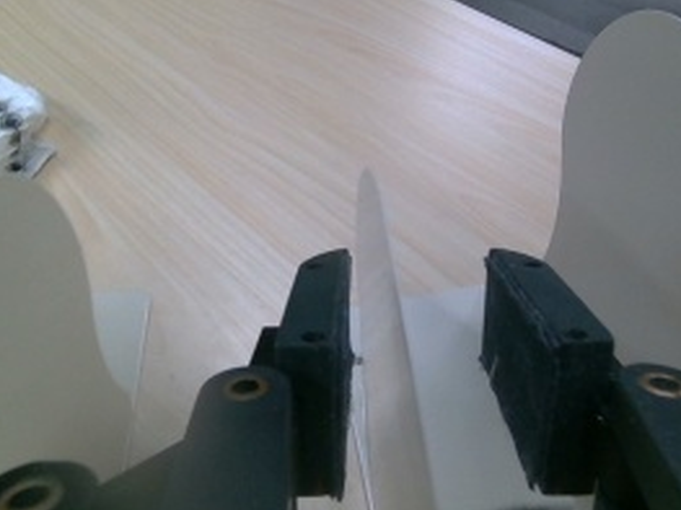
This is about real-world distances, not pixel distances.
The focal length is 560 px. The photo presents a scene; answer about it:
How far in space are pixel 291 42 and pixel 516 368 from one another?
0.393 metres

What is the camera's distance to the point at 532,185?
0.338m

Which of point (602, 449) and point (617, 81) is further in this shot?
point (617, 81)

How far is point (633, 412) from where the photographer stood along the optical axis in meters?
0.063

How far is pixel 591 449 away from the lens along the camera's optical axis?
75 mm

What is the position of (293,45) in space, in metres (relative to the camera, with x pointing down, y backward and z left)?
(-0.158, -0.428, 0.034)

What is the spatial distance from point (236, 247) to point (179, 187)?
6.0 cm

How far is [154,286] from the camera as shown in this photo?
29.9 centimetres

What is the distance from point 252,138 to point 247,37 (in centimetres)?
11.5

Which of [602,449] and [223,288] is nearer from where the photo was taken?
[602,449]

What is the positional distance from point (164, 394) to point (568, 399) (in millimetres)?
225

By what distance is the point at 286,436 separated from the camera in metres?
0.061

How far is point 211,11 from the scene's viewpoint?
0.458 meters

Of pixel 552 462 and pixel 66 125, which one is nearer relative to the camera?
pixel 552 462

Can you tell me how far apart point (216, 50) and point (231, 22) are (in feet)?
0.125

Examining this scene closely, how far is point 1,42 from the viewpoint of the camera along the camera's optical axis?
0.435 metres

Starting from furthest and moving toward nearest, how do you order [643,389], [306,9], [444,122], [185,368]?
[306,9] → [444,122] → [185,368] → [643,389]

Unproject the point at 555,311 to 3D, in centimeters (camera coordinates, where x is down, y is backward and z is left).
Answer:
(0.8, -8.0, -3.1)

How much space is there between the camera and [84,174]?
0.350m

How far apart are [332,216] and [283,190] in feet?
0.118

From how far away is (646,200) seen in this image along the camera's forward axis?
0.540 feet

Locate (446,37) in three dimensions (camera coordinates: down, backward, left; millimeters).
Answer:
(-168, -432, -82)

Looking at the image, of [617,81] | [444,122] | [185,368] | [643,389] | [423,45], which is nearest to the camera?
[643,389]
